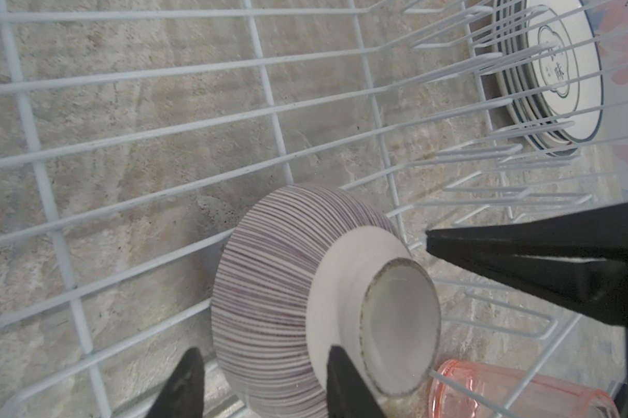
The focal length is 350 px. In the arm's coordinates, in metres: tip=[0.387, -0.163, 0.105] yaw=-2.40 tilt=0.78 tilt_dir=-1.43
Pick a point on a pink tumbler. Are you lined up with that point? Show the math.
Pink tumbler: at (575, 411)
Spot straight below the gripper: (180, 309)
Gap right in the image ~ 0.217 m
Gap up in the image ~ -0.066 m
Image right, in the arm's axes = (cos(yaw), sin(yaw)) = (cos(-2.40), sin(-2.40)) = (-0.737, -0.675)
Image up, in the arm's axes = (-sin(yaw), cos(yaw)) = (0.675, -0.737)
Move = gap right * image right + gap up * image up = 0.217 * (-0.737, -0.675) + (-0.066) * (0.675, -0.737) = (-0.204, -0.098) m
Target = tip + move = (0.387, -0.163) + (-0.204, -0.098) = (0.183, -0.261) m
Length of the move = sqrt((-0.204)**2 + (-0.098)**2) = 0.226 m
Lined up (within 0.02 m)? 0.226 >= 0.02, so no
